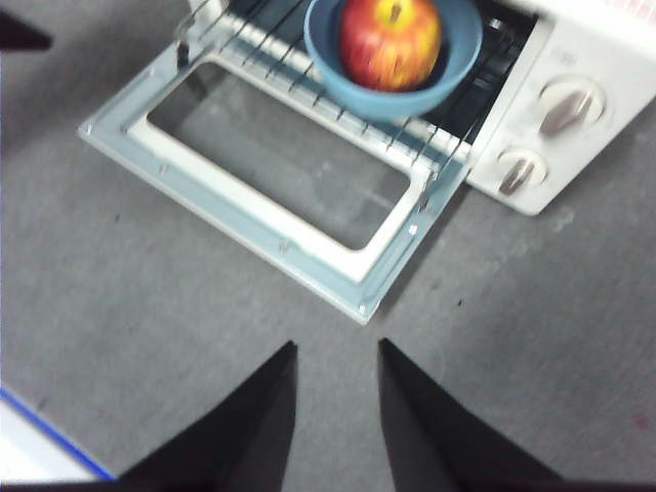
**i need the depth for the apple at (x=390, y=42)
[a] 15.0 cm [b] 30.4 cm [c] 61.5 cm [d] 124.4 cm**
[b] 30.4 cm

**I wonder if the surface at (x=550, y=206) is further away from the camera than the surface at (x=547, y=15).
[a] No [b] Yes**
[b] Yes

**depth from camera for the surface at (x=479, y=433)
[a] 7.7 cm [b] 4.8 cm**
[a] 7.7 cm

**Based on this photo, what's the distance between the apple at (x=390, y=42) and the surface at (x=547, y=361)?
[a] 15.7 cm [b] 26.9 cm [c] 46.1 cm [d] 9.1 cm**
[b] 26.9 cm

**How far is the surface at (x=257, y=255) from where the picture was taken?
[a] 39.5 cm [b] 20.2 cm**
[a] 39.5 cm

**the depth at the surface at (x=534, y=284)?
[a] 39.2 cm [b] 58.2 cm**
[a] 39.2 cm

**How far from the camera would you say the surface at (x=68, y=267) is?
[a] 20.0 cm [b] 5.4 cm [c] 10.4 cm [d] 38.4 cm**
[d] 38.4 cm

